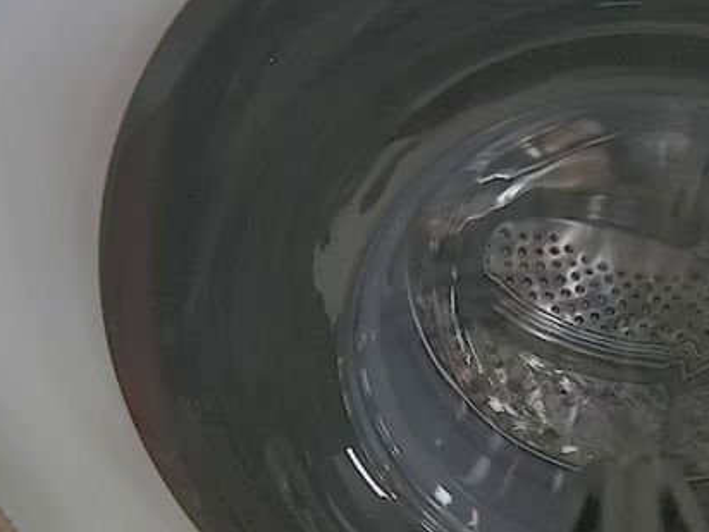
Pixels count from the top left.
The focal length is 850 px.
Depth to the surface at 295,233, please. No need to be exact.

~395 millimetres

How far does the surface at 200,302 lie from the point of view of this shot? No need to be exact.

~413 millimetres

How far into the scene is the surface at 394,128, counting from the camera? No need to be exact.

~364 millimetres

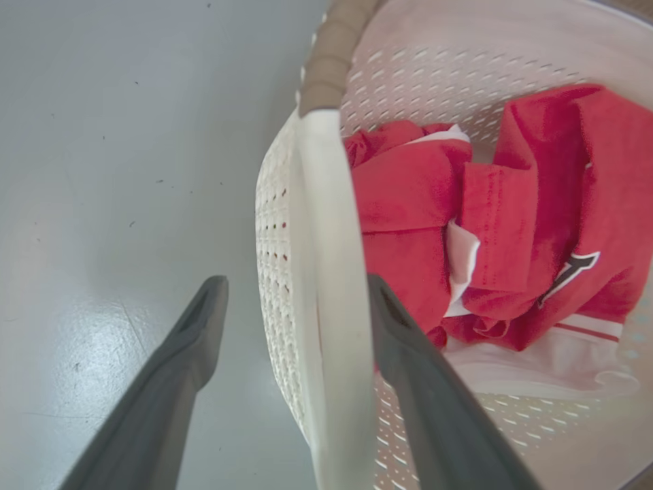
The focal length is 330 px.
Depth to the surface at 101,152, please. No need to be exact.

~193 millimetres

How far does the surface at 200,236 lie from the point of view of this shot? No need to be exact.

~215 millimetres

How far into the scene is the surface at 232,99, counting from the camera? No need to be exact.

~220 millimetres

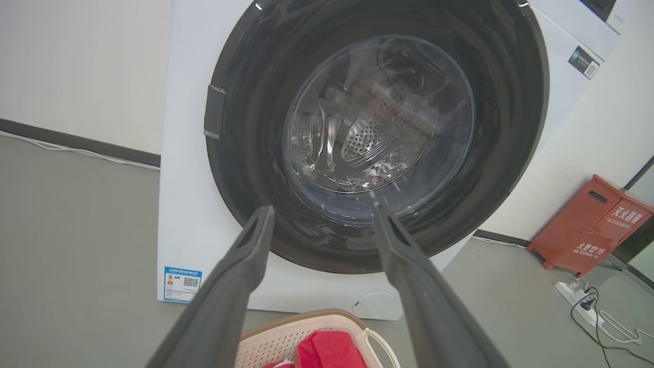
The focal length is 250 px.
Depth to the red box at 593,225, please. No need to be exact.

~1071 millimetres

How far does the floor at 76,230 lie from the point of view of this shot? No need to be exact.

~588 millimetres

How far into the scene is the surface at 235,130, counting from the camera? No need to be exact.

~317 millimetres

